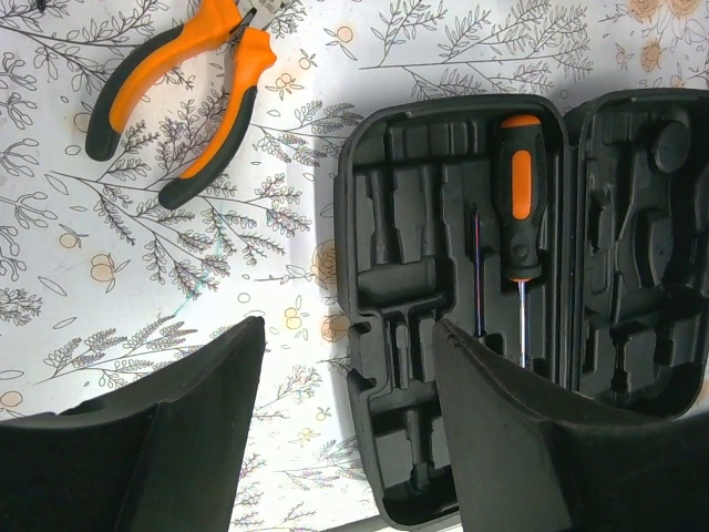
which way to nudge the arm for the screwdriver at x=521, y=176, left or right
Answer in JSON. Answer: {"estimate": "right"}
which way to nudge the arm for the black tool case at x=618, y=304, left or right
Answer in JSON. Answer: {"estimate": "right"}
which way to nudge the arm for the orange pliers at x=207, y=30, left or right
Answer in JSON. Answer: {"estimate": "left"}
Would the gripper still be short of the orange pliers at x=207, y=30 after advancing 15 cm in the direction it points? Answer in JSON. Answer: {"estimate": false}
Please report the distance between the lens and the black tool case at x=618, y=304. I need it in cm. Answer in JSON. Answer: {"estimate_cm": 32.5}
